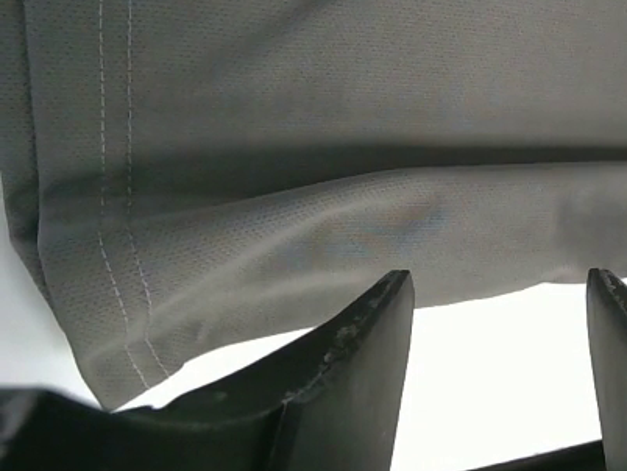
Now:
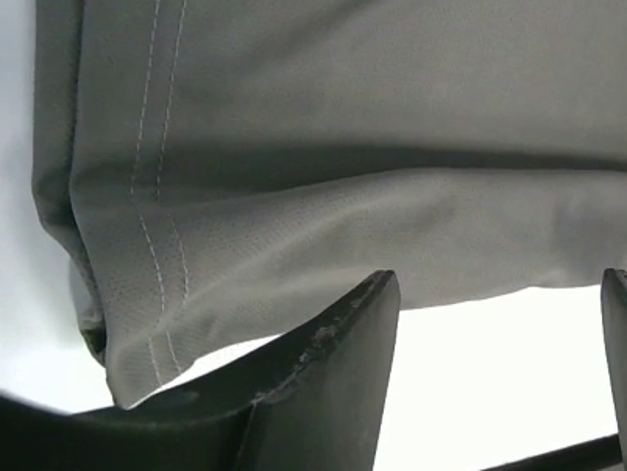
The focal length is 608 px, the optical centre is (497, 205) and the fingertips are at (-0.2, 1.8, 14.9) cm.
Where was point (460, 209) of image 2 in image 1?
[451, 209]
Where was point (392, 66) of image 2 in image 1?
[366, 64]
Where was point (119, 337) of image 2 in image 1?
[84, 349]
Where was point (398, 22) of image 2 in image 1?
[367, 18]
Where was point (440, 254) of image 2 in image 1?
[431, 255]
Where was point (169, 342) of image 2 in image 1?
[150, 347]
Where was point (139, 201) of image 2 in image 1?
[108, 213]
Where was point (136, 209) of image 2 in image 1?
[101, 222]
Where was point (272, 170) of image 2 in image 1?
[248, 176]
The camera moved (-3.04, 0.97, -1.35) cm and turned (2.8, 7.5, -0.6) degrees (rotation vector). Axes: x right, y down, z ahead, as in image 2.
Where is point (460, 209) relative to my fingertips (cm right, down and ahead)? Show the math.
Match in image 1: (451, 209)
Lens distortion: small
Without the rotation = (451, 209) rotated by (-2.8, -7.5, 0.6) degrees = (369, 238)
Disparity in x = 369 - 460 = -91 px
Pixels from centre = 369 - 497 = -128 px
Depth = (focal length * move right - pixels from centre * move ahead) / disparity = (608 * (-3.04) - (-128) * (-1.35)) / (-91) = (-1848.32 - 172.8) / (-91) = -2021.12 / (-91) = 22.2 cm
Right of the camera = (x - centre x) * depth / focal length = (460 - 497) * 22.2 / 608 = -1.4 cm
Down from the camera = (y - centre y) * depth / focal length = (209 - 205) * 22.2 / 608 = 0.1 cm
From the fingertips = (right, down, depth) - fingertips = (-1.4, 0.1, 22.2) - (-0.2, 1.8, 14.9) = (-1.2, -1.7, 7.3) cm
If I closed now, would that point be between the fingertips? no
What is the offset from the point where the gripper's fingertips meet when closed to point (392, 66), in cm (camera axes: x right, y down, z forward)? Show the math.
Match in image 1: (366, 64)
Lens distortion: small
Without the rotation = (366, 64) rotated by (-2.8, -7.5, 0.6) degrees = (283, 89)
Disparity in x = 283 - 392 = -109 px
Pixels from centre = 283 - 497 = -214 px
Depth = (focal length * move right - pixels from centre * move ahead) / disparity = (608 * (-3.04) - (-214) * (-1.35)) / (-109) = (-1848.32 - 288.9) / (-109) = -2137.22 / (-109) = 19.6 cm
Right of the camera = (x - centre x) * depth / focal length = (392 - 497) * 19.6 / 608 = -3.4 cm
Down from the camera = (y - centre y) * depth / focal length = (66 - 205) * 19.6 / 608 = -4.5 cm
From the fingertips = (right, down, depth) - fingertips = (-3.4, -4.5, 19.6) - (-0.2, 1.8, 14.9) = (-3.2, -6.3, 4.7) cm
If I closed now, would that point be between the fingertips? no
